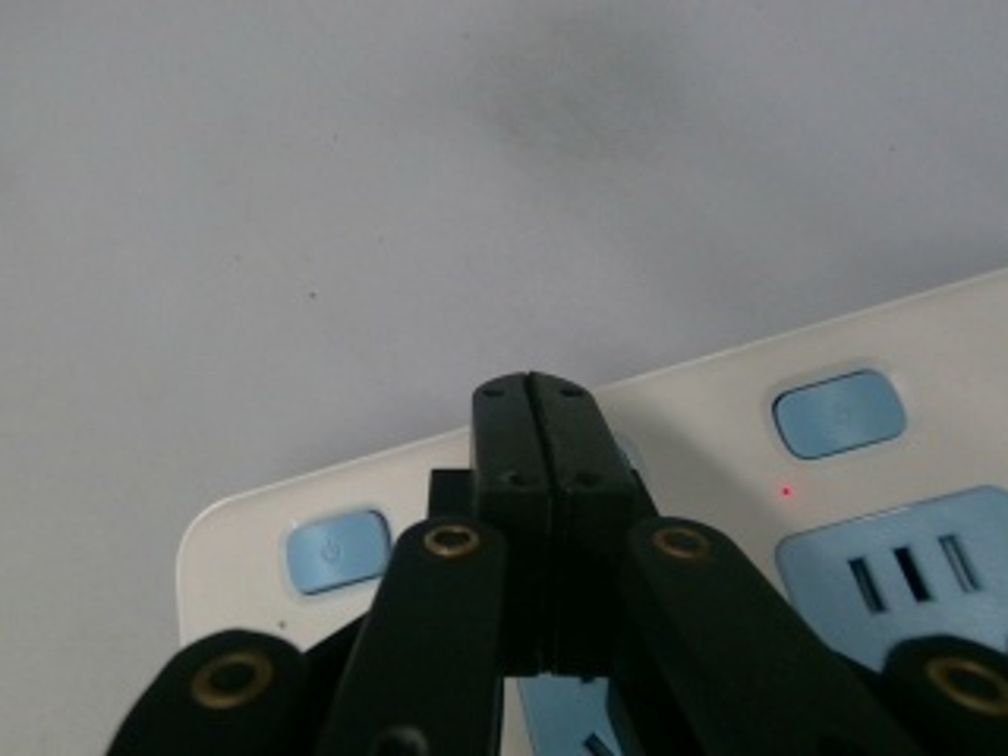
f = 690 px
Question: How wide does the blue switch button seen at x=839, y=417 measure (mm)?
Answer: 11 mm or so.

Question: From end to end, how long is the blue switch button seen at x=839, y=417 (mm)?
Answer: close to 18 mm

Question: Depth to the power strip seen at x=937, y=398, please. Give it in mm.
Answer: Looks like 104 mm.

